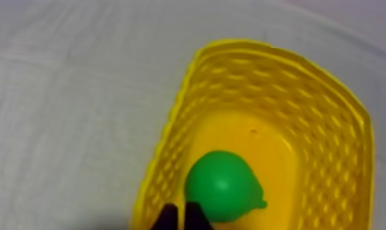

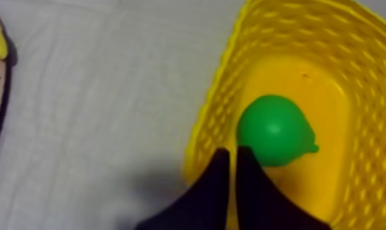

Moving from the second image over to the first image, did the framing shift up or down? Up.
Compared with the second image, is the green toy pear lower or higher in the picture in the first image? Lower.
